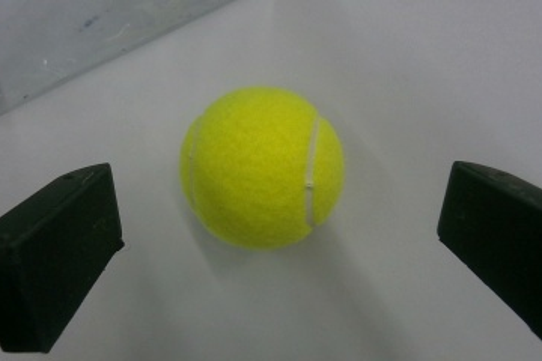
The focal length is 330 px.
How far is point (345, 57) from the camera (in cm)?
19.6
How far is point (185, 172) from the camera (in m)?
0.13
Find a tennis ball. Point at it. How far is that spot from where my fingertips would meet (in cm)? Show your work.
Where the fingertips would meet: pixel (281, 199), depth ≈ 11.2 cm
Tennis ball: pixel (264, 161), depth ≈ 10.8 cm
Forward = object depth - fingertip depth = 10.8 - 11.2 = -0.4 cm
Right of the fingertips ≈ -0.6 cm
Down from the fingertips ≈ -1.3 cm
Total distance = √(forward² + right² + down²) = √((-0.4)² + (-0.6)² + (-1.3)²) = 1.5 cm
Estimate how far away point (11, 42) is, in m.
0.21
